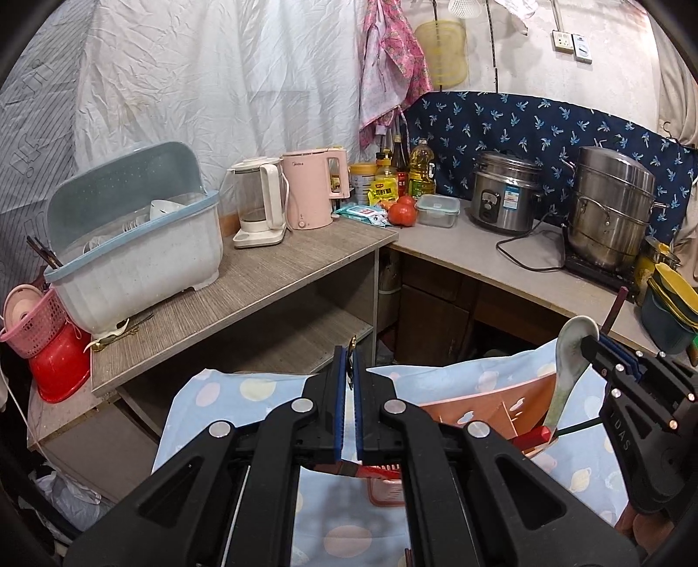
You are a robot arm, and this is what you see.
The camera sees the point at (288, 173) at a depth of 0.701 m.
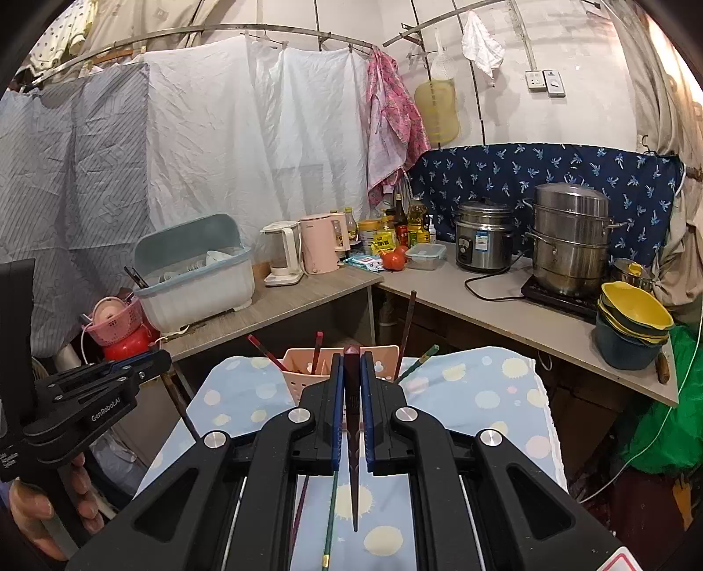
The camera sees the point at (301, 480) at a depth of 0.361 m.
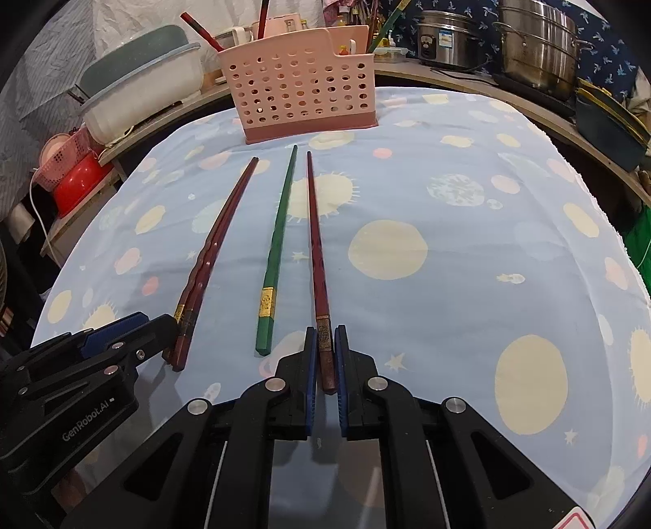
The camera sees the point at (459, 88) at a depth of 0.435 m.
